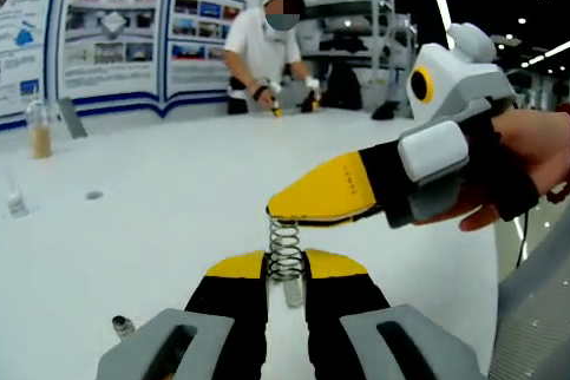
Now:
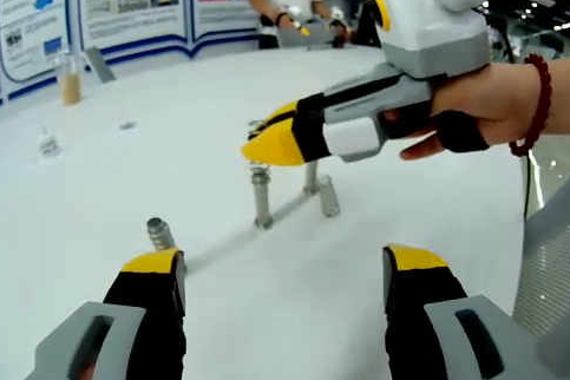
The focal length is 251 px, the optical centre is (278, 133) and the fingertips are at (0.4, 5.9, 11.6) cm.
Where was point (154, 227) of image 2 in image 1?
[119, 324]
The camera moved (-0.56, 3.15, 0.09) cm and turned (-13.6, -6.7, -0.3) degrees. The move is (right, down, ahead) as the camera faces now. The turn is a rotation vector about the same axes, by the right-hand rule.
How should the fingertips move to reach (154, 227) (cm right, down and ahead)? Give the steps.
Same point in image 1: (119, 324)
Lens distortion: too large to triangulate
Depth by eye ≈ 14.0 cm
Right of the camera ≈ -8.1 cm
Down from the camera ≈ 6.1 cm
From the fingertips = (right, down, depth) - fingertips = (-8.1, 6.1, 14.0) - (0.4, 5.9, 11.6) = (-8.5, 0.2, 2.4) cm
Between the fingers? no
